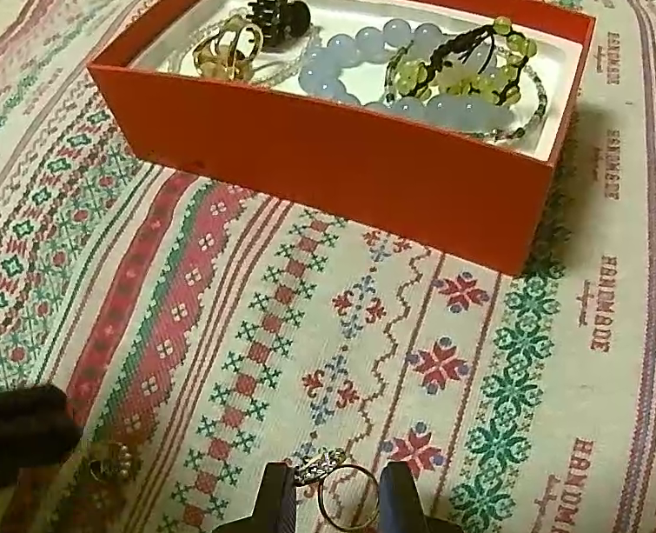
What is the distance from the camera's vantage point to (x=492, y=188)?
0.150 meters

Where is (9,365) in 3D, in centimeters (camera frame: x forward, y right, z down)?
(18.9, -13.1, 3.6)

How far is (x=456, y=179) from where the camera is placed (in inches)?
6.11

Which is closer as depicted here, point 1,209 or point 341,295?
point 341,295

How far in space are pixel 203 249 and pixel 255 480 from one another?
9.1 cm

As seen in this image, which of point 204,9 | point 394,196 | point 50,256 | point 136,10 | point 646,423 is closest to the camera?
point 646,423

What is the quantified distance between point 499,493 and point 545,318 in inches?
2.34

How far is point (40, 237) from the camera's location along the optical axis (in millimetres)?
217

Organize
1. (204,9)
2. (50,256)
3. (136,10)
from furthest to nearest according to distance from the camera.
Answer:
(136,10), (204,9), (50,256)

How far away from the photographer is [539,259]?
0.597ft

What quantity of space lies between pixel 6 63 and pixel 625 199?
427mm

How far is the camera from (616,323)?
15.8 cm

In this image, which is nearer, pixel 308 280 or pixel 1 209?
pixel 308 280

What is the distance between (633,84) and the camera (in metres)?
0.217

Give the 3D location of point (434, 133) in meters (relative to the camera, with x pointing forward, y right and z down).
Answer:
(0.145, 0.029, -0.038)

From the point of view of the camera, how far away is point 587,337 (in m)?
0.158

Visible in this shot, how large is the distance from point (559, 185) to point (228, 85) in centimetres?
13.0

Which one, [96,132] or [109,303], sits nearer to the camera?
[109,303]

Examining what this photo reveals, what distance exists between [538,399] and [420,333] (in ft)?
0.142

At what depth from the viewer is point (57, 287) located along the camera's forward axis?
205 millimetres

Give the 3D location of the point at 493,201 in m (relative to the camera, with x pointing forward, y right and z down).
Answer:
(0.154, 0.049, -0.020)

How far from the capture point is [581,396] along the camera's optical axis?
14.8 centimetres

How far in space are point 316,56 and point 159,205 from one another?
89mm
